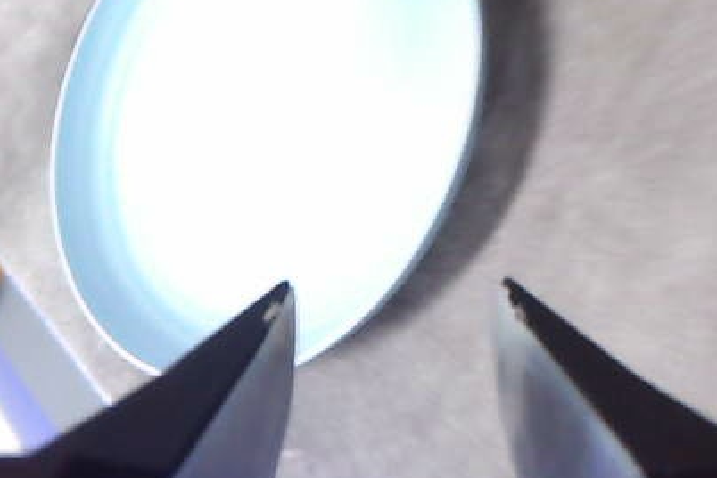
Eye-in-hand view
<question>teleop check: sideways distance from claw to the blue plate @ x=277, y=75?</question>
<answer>left: 47 mm</answer>
